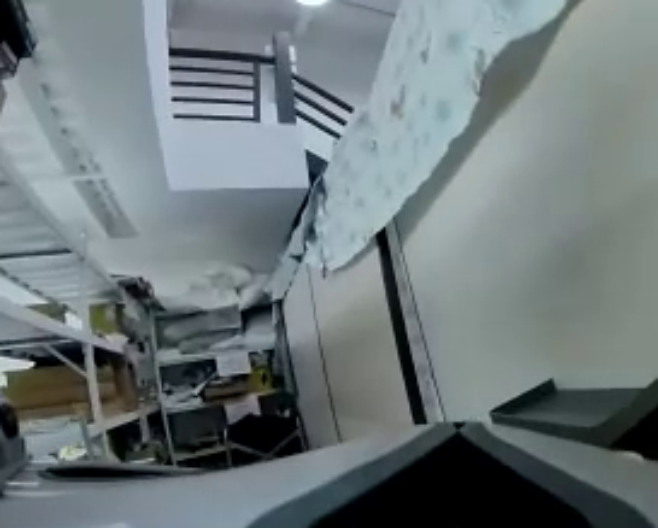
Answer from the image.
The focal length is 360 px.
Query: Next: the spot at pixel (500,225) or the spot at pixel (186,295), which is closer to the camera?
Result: the spot at pixel (500,225)
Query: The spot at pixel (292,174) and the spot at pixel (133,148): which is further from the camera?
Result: the spot at pixel (292,174)
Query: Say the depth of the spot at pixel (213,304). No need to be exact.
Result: 3.4 m
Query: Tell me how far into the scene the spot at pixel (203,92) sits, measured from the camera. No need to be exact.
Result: 3.2 m
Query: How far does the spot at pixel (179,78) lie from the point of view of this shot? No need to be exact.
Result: 3.2 m
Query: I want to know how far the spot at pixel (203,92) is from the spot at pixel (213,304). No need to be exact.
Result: 1.8 m
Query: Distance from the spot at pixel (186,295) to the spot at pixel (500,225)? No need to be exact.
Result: 3.3 m
